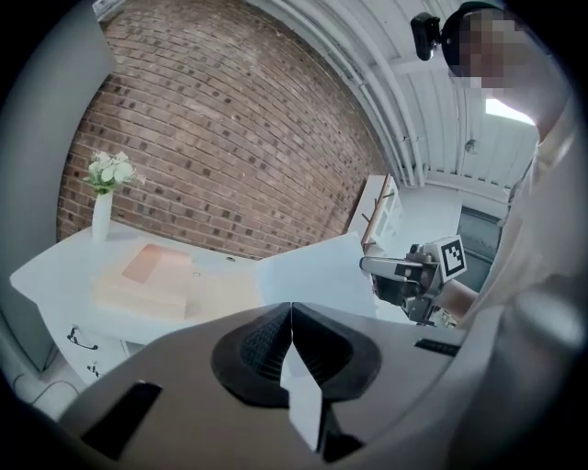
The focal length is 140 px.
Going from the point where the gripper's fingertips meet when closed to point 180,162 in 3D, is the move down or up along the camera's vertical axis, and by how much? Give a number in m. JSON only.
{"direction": "up", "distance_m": 0.427}

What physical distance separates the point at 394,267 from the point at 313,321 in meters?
0.19

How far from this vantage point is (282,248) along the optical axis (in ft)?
3.54

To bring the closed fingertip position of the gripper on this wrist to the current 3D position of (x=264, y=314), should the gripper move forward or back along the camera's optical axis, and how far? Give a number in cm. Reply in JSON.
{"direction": "back", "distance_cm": 2.6}

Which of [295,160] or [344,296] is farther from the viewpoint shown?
[295,160]

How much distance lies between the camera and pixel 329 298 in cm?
21.9

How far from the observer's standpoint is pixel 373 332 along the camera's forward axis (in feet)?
0.18

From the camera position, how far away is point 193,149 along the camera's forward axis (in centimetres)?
56.2

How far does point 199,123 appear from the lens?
20.81 inches

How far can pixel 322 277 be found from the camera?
0.23 meters

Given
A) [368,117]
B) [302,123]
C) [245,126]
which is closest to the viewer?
[245,126]

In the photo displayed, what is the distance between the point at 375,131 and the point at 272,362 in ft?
7.10

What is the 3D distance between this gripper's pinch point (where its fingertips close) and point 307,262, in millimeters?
121

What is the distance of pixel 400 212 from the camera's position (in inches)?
63.82

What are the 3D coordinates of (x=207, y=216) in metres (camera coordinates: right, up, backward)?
(-0.476, 0.107, -0.713)

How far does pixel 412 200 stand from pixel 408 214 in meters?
0.28

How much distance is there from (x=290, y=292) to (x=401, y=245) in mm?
2318

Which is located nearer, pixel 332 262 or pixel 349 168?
pixel 332 262

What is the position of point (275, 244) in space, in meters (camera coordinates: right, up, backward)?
(-0.122, -0.073, -1.032)

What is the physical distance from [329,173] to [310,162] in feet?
0.76

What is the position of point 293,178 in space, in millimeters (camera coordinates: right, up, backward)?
(15, 402, -943)

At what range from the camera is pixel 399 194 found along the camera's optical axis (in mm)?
2088

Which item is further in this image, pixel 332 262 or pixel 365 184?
pixel 365 184

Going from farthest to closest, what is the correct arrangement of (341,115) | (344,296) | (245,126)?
(341,115) → (245,126) → (344,296)

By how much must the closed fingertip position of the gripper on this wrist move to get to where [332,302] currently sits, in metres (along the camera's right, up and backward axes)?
(0.061, -0.062, -0.107)

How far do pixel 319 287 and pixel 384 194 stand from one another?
106.0 centimetres

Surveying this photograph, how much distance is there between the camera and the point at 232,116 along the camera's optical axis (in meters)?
0.60
